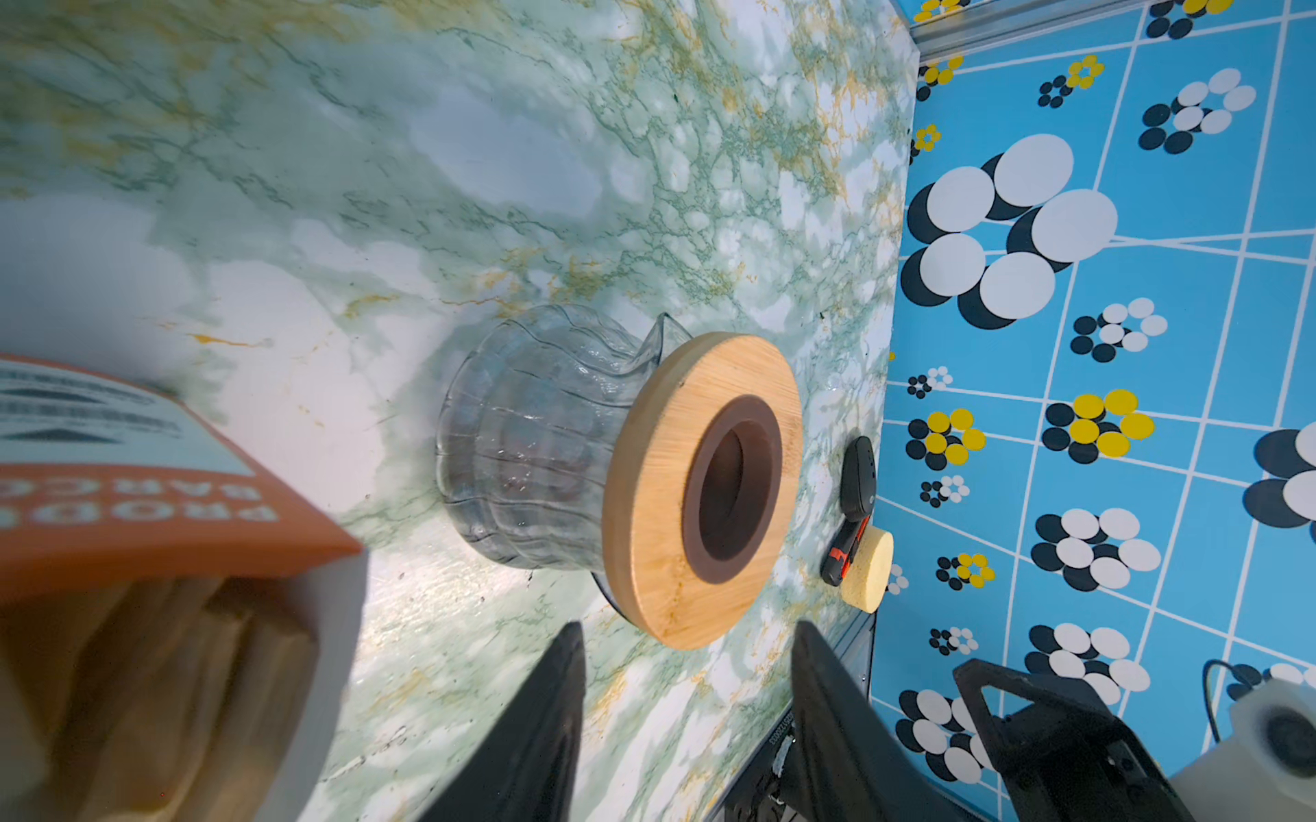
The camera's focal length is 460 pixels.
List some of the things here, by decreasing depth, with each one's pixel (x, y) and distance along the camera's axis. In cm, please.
yellow round object: [1110, 444], 54.6 cm
black plastic object: [858, 479], 53.9 cm
yellow round object: [1119, 402], 53.7 cm
yellow round object: [1138, 426], 52.8 cm
black plastic object: [1064, 757], 24.0 cm
round wooden lid: [700, 490], 14.1 cm

